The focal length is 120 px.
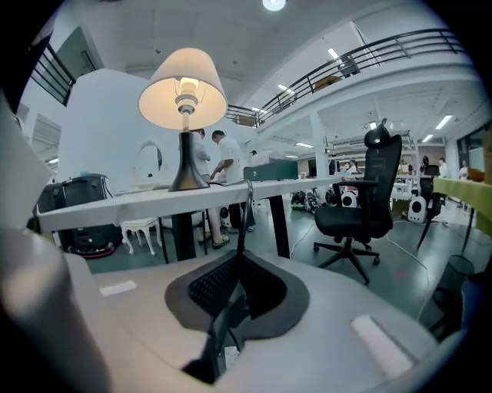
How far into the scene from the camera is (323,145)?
2297mm

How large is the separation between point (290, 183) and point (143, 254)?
1805 millimetres

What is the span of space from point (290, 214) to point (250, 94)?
18.299ft

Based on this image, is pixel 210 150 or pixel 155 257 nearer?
pixel 155 257

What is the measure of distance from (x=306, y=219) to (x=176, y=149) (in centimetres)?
262.4

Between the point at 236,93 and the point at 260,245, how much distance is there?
23.371 feet

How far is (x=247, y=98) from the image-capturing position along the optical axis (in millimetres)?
4723

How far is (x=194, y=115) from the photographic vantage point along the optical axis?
0.283 metres

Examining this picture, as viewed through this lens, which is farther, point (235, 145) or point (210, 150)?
point (210, 150)

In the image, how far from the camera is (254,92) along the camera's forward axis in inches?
167.33

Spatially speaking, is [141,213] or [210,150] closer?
[141,213]

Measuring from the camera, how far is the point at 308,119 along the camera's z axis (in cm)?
276.5

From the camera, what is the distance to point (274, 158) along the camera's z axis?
472 millimetres

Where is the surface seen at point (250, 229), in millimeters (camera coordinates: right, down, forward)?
(103, 528, 1663)

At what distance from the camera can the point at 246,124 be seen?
4.591 meters

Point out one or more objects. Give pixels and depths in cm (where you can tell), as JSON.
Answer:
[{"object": "lamp", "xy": [182, 89]}, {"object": "black office chair", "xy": [358, 212]}, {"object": "white table", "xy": [153, 202], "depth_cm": 8.6}]

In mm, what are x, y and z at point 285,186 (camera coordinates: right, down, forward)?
(65, -10, 174)

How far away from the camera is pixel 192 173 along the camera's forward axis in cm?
24.1
